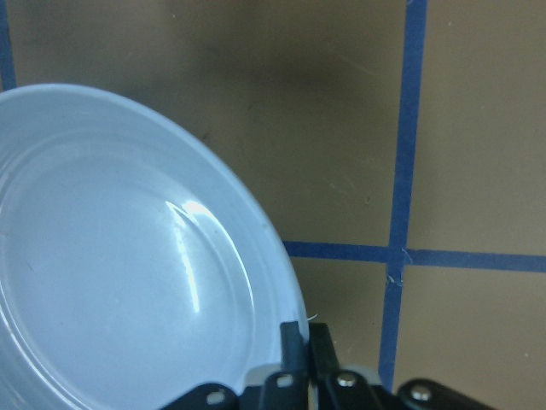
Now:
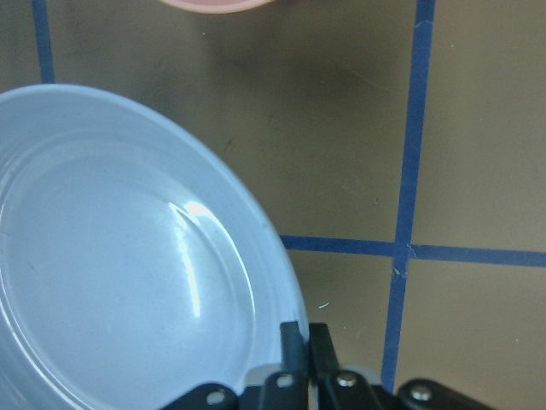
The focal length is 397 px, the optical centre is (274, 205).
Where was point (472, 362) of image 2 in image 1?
[476, 379]
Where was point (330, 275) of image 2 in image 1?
[318, 283]
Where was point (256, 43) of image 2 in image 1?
[232, 25]
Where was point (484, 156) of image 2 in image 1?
[487, 149]
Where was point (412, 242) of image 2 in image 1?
[408, 246]
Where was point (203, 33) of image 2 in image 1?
[173, 16]
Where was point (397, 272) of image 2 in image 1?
[391, 280]
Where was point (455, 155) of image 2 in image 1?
[454, 149]
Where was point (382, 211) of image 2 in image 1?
[374, 212]
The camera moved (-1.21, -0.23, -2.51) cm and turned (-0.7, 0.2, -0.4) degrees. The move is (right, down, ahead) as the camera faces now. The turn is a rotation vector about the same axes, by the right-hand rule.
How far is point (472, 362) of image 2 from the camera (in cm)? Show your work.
In image 1: (476, 379)
Lens distortion: small
Corrected for the turn = (476, 379) rotated by (0.7, -0.2, 0.4) degrees = (472, 374)
Disparity in y = 374 - 362 = 12 px
Pixels from centre = 374 - 205 = 169 px
Depth = (focal length * move down - pixels from centre * move ahead) / disparity = (397 * (-0.23) - 169 * (-2.51)) / 12 = (-91.31 - (-424.19)) / 12 = 332.88 / 12 = 27.7 cm
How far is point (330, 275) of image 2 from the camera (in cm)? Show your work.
In image 1: (318, 283)
Lens distortion: small
Corrected for the turn = (318, 283) rotated by (0.7, -0.2, 0.4) degrees = (316, 278)
Disparity in x = 316 - 330 = -14 px
Pixels from centre = 316 - 274 = 42 px
Depth = (focal length * move right - pixels from centre * move ahead) / disparity = (397 * (-1.21) - 42 * (-2.51)) / (-14) = (-480.37 - (-105.42)) / (-14) = -374.95 / (-14) = 26.8 cm
